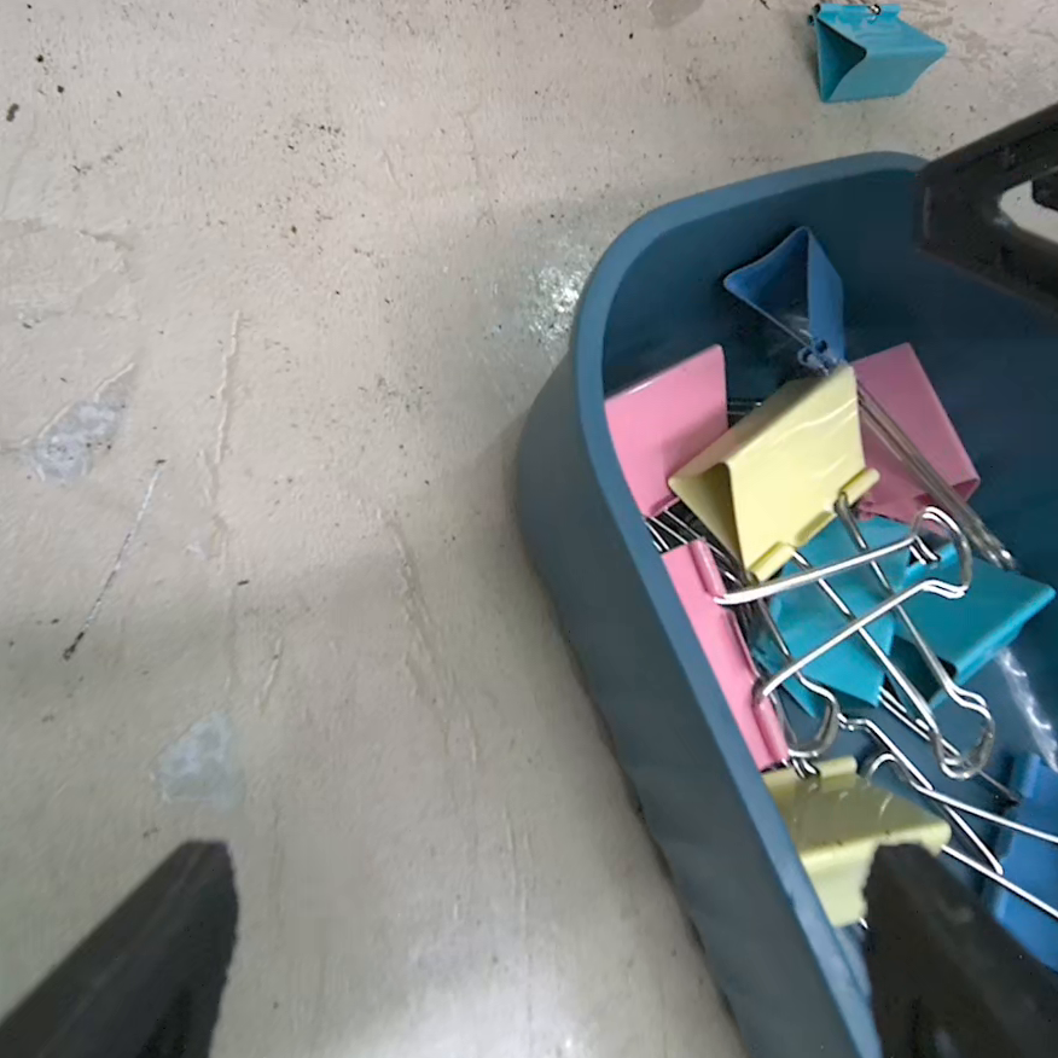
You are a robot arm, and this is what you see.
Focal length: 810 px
**Question:** Picture-wise, does getting the yellow binder clip seen at (761, 486) to the blue clip seen at (875, 53) require moving it down or up?
**Answer:** up

**Question:** Would the blue clip seen at (875, 53) turn out too wide for fingers spreading to 3 inches?
**Answer:** no

**Question:** To reach the blue clip seen at (875, 53) in this image, which way should the pink clip seen at (890, 375) go vertically?
**Answer:** up

**Question:** which direction in depth does the blue clip seen at (875, 53) travel to get to the yellow binder clip seen at (761, 486): farther from the camera or closer to it?
**Answer:** closer

